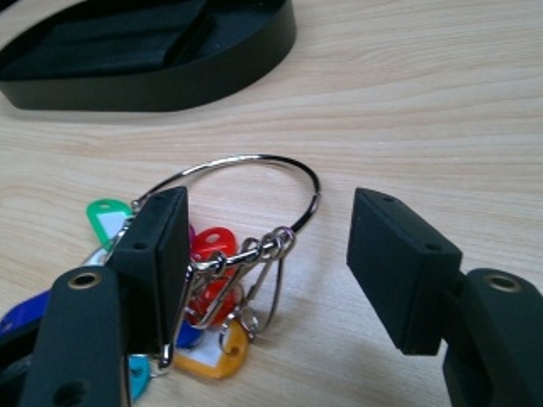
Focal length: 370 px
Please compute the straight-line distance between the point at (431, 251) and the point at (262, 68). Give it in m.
Around 0.199m.
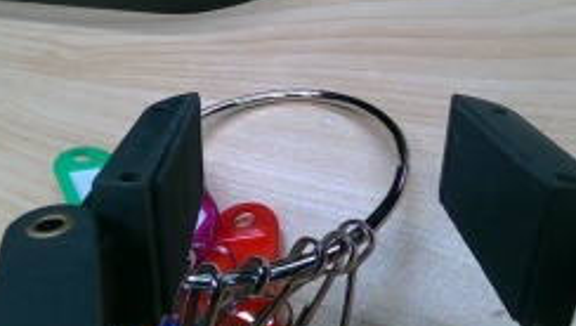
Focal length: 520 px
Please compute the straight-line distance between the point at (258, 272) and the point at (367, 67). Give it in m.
Around 0.100m.
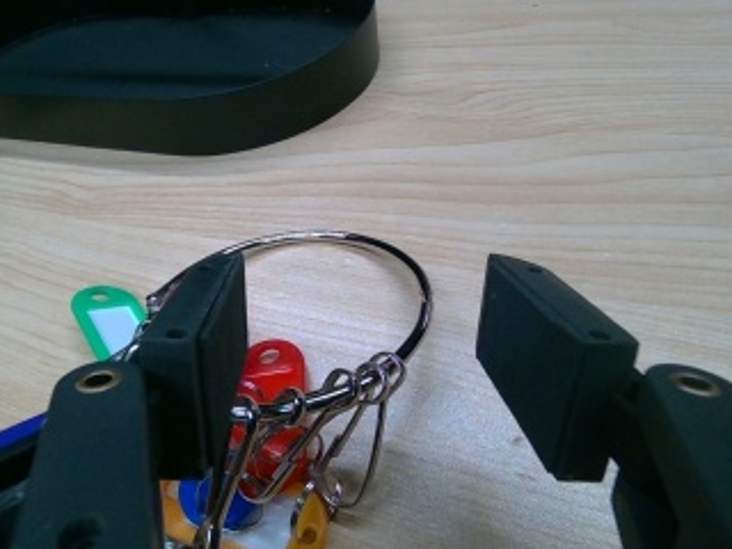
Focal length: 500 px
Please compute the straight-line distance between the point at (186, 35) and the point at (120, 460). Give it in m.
Around 0.330m.
